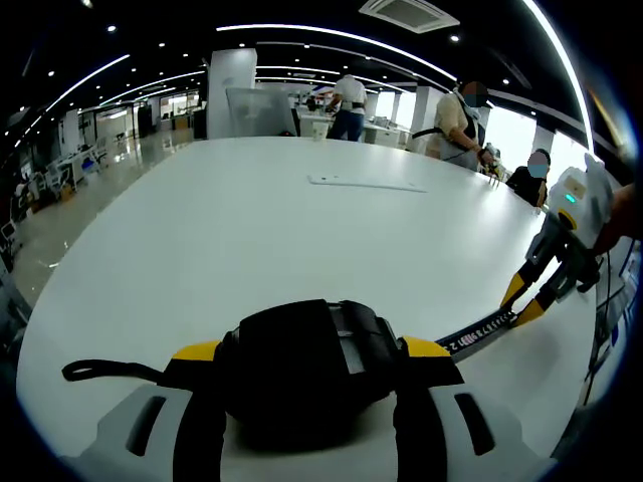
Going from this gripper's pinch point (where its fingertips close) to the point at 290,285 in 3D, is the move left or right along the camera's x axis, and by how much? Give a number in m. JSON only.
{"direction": "left", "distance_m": 0.028}

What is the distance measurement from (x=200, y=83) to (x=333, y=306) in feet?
20.704

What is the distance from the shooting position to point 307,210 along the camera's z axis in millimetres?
325

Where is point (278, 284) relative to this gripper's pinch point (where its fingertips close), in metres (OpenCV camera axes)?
(-0.040, -0.021, 0.084)

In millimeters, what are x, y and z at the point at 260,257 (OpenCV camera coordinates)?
(-61, 14, 228)

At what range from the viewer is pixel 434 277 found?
9.06 inches

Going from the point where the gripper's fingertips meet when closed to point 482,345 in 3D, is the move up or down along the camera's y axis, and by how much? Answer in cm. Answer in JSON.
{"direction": "down", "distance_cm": 4.2}

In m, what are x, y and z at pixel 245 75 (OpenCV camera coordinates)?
(-1.549, -3.706, 3.356)

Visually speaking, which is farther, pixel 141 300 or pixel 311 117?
pixel 311 117

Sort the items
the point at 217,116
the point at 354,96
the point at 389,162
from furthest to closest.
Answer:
the point at 217,116 > the point at 354,96 > the point at 389,162

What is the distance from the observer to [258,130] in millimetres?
1023

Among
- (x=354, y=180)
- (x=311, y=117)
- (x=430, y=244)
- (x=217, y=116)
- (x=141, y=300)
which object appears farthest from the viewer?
(x=217, y=116)

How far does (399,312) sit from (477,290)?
13.4 cm

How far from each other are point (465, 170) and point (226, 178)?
135.7 centimetres

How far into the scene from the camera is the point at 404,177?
0.566 m

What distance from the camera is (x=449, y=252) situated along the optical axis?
277 mm

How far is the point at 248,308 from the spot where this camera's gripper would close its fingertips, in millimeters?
84

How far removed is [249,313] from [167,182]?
0.415 meters

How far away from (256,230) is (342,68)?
668.4 cm

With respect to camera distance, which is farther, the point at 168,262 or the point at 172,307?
the point at 168,262

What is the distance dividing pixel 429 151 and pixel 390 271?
144.1cm

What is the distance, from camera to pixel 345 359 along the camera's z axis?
2.51 inches

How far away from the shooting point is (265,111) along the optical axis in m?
1.014

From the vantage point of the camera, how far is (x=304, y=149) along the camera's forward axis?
70.4 centimetres

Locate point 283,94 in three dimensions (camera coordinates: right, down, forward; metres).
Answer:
(-0.199, -0.915, 1.048)

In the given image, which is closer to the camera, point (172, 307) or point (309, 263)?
point (172, 307)

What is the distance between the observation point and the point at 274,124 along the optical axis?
107.8 cm
